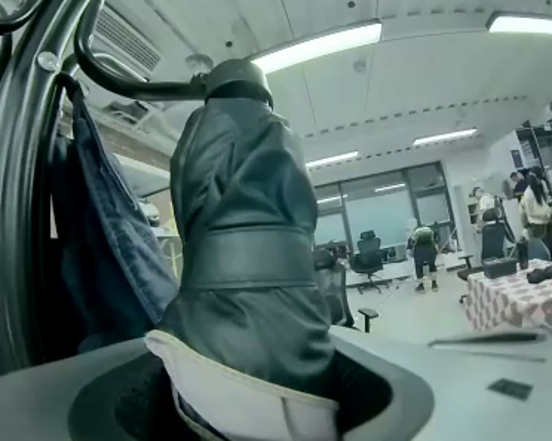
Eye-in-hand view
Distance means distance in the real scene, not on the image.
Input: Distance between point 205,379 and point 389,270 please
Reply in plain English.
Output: Measured in 3D, the distance from point 205,379 to point 389,270 is 5.233 metres.
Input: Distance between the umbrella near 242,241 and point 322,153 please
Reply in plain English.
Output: Measured in 3D, the distance from the umbrella near 242,241 to point 322,153 is 3.922 metres.
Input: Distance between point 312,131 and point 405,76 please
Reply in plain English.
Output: Measured in 3D, the distance from point 312,131 to point 405,76 is 1.515 metres.
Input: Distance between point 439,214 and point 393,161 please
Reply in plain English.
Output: Measured in 3D, the distance from point 439,214 to point 393,161 is 1.516 metres.
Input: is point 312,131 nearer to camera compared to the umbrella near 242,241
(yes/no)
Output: no
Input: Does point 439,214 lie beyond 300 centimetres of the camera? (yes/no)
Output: yes
